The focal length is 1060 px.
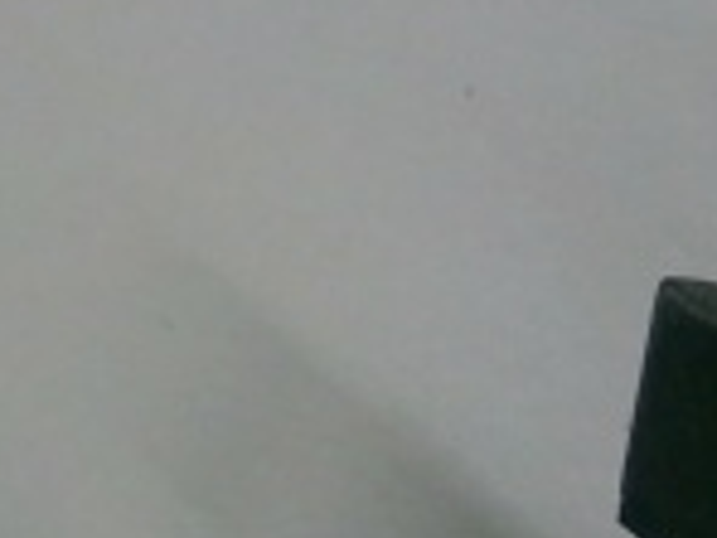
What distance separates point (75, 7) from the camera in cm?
19.5

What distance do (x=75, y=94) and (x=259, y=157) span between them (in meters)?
0.038

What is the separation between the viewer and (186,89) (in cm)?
18.2

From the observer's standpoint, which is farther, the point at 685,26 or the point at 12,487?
the point at 685,26

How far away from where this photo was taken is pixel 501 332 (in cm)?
15.3

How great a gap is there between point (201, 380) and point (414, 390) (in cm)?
3.1

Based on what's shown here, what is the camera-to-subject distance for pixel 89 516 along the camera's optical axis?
5.69 inches

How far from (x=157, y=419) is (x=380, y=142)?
0.056 meters

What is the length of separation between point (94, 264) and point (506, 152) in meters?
0.066

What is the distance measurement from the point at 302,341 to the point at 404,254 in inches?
0.79

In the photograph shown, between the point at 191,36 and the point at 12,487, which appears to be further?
the point at 191,36

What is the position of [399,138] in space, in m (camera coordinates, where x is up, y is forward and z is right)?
(0.020, 0.172, 0.005)

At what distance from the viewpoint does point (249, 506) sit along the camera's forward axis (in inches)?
5.64

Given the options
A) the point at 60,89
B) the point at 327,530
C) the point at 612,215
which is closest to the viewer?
the point at 327,530

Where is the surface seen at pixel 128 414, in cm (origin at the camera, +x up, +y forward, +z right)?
(-2.1, 15.2, -3.4)

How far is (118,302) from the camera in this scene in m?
0.162

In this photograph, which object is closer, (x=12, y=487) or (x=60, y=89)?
(x=12, y=487)

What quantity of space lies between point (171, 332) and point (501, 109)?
61 mm

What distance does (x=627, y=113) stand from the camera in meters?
0.169

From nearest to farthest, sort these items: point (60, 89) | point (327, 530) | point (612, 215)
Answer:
1. point (327, 530)
2. point (612, 215)
3. point (60, 89)

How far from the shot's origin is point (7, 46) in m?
0.192

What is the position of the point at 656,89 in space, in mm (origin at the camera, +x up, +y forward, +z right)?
(26, 171, 43)

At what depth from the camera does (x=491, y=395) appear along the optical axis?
14.8cm
